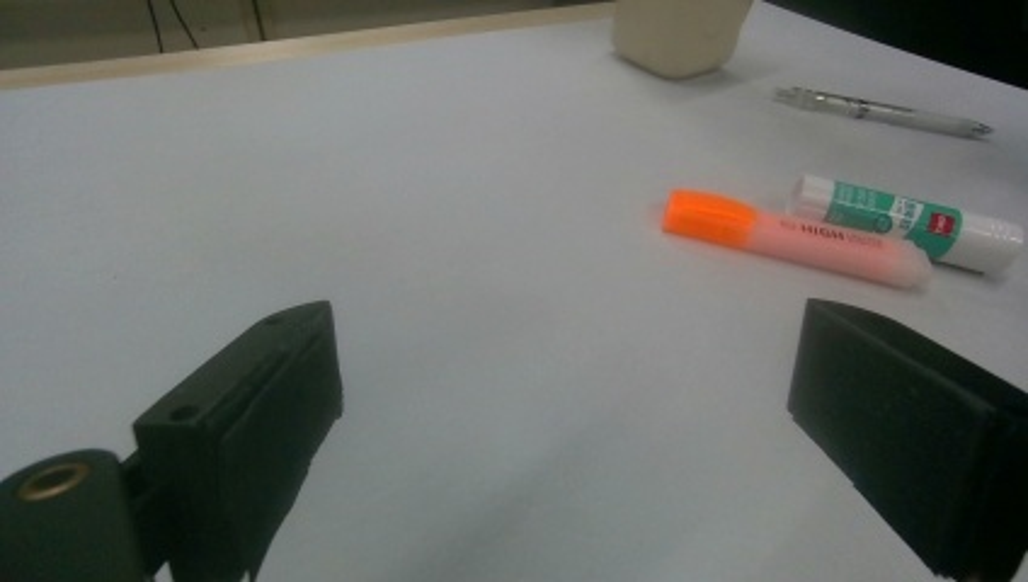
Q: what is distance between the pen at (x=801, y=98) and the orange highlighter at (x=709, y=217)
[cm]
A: Estimated: 21.3 cm.
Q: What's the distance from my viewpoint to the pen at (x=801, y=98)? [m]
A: The depth is 0.388 m.
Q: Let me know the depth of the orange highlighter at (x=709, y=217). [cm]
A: The depth is 25.0 cm.
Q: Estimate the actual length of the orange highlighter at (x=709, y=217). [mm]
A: My estimate is 119 mm.
